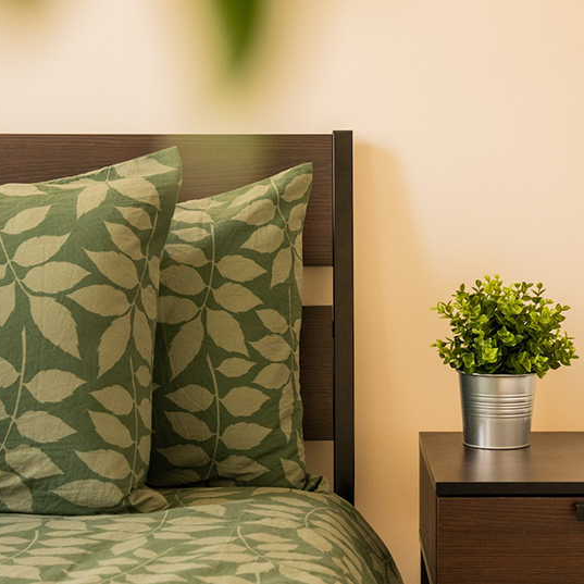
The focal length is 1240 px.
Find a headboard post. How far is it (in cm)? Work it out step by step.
Location: (344, 323)
Edge pixels: (342, 131), (347, 500)
Span in pixels = sqrt((347 - 342)^2 + (500 - 131)^2) = 369 px
Real span ≈ 54.9 cm
Distance from the camera = focal length * real span / span in pixels = 1240 * 54.9 / 369 = 184.5 cm
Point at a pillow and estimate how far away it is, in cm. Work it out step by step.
Location: (232, 339)
Edge pixels: (216, 485), (247, 185)
Span in pixels = sqrt((247 - 216)^2 + (485 - 185)^2) = 302 px
Real span ≈ 40.0 cm
Distance from the camera = focal length * real span / span in pixels = 1240 * 40.0 / 302 = 164.2 cm
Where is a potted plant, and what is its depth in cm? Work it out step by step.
Location: (501, 356)
Edge pixels: (494, 448), (507, 284)
Span in pixels = sqrt((507 - 494)^2 + (448 - 284)^2) = 165 px
Real span ≈ 21.9 cm
Distance from the camera = focal length * real span / span in pixels = 1240 * 21.9 / 165 = 164.6 cm
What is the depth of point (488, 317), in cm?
164.3
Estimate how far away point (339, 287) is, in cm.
184.5
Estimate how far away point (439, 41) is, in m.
1.871
